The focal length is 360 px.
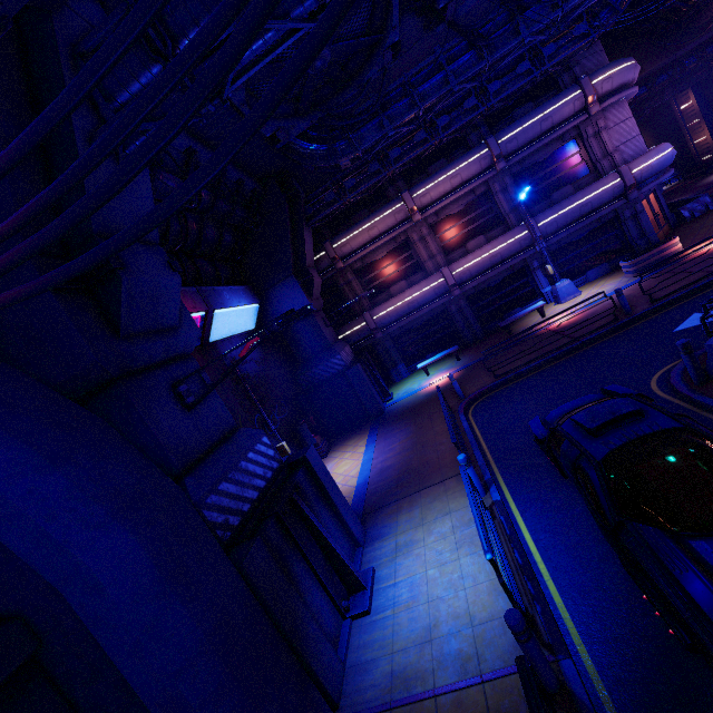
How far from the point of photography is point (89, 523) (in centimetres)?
388

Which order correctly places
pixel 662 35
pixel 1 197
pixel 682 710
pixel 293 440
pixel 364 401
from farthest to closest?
pixel 662 35
pixel 364 401
pixel 293 440
pixel 1 197
pixel 682 710

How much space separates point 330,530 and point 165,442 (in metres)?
4.16

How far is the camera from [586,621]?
4.99 metres

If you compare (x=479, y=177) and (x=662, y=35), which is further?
(x=662, y=35)

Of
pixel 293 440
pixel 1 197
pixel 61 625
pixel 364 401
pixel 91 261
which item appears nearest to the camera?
pixel 91 261

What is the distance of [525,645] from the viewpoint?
4.21 meters

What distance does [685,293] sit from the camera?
40.7 feet

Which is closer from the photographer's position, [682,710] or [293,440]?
[682,710]

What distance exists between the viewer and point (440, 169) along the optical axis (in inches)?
752

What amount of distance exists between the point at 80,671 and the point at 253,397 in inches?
377

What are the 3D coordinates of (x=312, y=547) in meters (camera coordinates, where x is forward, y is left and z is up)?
(7.04, 0.87, -3.77)

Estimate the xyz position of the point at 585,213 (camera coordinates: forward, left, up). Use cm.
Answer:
(1864, -1197, 749)

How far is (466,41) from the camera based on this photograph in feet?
39.9

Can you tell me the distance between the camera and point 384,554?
8180mm

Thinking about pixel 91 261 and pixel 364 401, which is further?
pixel 364 401

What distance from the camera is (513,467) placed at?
8.93m

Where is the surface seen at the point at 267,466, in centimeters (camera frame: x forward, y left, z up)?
(803, 200, -247)

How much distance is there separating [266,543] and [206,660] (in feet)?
6.58

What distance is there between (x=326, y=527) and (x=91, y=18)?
10386mm

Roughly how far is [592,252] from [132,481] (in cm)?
2339

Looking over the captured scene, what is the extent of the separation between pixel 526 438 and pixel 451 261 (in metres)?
13.5

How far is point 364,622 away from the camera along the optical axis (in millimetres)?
6730
